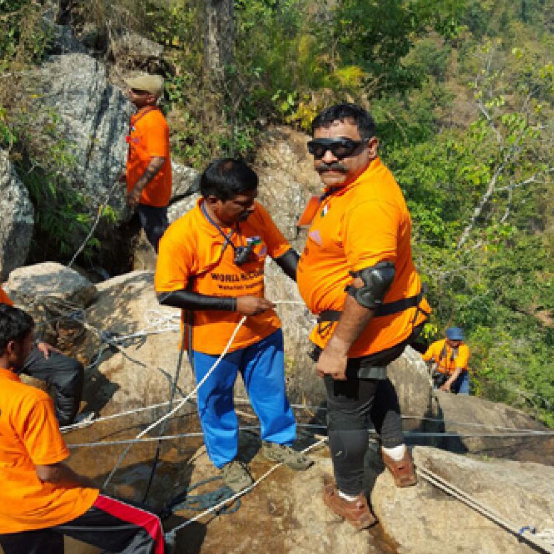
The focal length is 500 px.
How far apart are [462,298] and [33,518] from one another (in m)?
10.1

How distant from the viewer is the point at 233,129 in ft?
28.8

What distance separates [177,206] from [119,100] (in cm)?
166

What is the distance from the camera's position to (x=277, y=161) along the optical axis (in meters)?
9.29

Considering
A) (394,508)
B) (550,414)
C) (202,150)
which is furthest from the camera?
(550,414)

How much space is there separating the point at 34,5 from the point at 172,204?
10.3 ft

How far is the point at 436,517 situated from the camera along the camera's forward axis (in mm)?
2714

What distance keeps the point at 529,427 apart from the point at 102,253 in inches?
252

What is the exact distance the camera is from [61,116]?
6.38 m

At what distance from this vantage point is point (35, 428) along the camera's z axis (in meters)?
1.95

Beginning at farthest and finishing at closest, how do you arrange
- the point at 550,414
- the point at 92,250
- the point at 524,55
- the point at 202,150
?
the point at 524,55
the point at 550,414
the point at 202,150
the point at 92,250

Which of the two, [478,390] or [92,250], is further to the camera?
[478,390]

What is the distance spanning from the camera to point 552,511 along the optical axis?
2.72m

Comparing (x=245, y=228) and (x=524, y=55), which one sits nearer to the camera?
(x=245, y=228)

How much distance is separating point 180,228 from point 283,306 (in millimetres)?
2407

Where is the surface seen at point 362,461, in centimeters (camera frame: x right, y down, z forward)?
(44, 95, 261)

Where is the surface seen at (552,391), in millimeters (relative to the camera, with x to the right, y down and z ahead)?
(5738, 2377, 10524)

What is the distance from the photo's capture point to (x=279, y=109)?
946 cm

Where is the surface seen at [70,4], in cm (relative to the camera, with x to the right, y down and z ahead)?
(-331, -436, 807)

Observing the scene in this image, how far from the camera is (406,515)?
275cm

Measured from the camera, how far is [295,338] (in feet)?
15.9

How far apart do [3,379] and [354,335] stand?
1.42 metres

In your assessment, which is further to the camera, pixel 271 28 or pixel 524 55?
pixel 524 55
